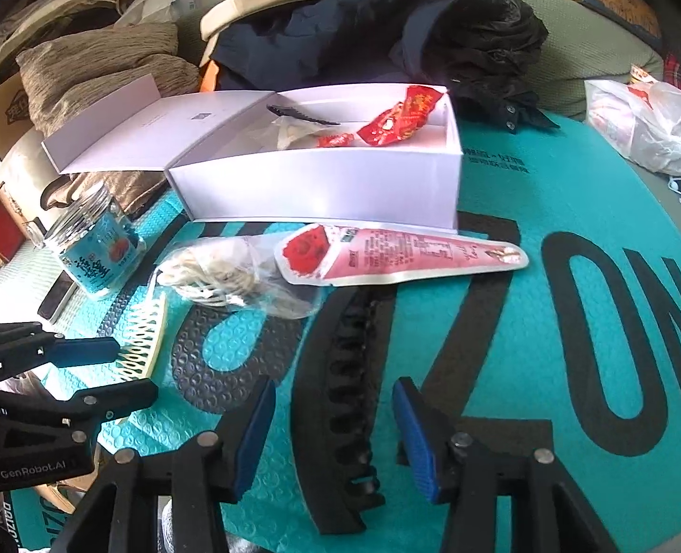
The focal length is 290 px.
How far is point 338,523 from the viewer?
0.243 ft

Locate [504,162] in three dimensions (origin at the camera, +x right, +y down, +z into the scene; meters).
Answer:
(0.160, -0.116, 0.240)

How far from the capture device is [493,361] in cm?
11.8

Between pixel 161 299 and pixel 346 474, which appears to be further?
pixel 161 299

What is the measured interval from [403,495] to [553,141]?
0.418m

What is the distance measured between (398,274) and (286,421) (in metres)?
0.091

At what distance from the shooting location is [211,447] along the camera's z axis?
0.217ft

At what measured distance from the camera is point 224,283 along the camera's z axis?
150 millimetres

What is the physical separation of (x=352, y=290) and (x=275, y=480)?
9.5cm

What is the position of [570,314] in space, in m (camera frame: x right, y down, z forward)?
(0.130, 0.017, 0.127)

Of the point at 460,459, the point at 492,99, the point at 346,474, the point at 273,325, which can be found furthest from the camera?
the point at 492,99

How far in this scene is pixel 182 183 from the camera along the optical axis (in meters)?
0.201

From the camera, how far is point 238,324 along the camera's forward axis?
0.152 m

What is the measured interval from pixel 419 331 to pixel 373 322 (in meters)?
0.023

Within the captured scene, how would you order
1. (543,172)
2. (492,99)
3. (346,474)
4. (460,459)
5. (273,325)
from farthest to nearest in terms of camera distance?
(492,99) > (543,172) > (273,325) > (346,474) > (460,459)

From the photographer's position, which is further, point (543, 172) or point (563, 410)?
point (543, 172)

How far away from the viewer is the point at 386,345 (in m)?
0.133

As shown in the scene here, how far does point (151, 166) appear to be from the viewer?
0.631 ft

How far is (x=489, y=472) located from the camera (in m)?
0.057

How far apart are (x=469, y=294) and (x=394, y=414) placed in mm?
77

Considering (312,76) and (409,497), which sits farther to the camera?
(312,76)

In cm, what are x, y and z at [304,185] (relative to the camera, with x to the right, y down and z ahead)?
(-2.2, -5.7, 17.8)
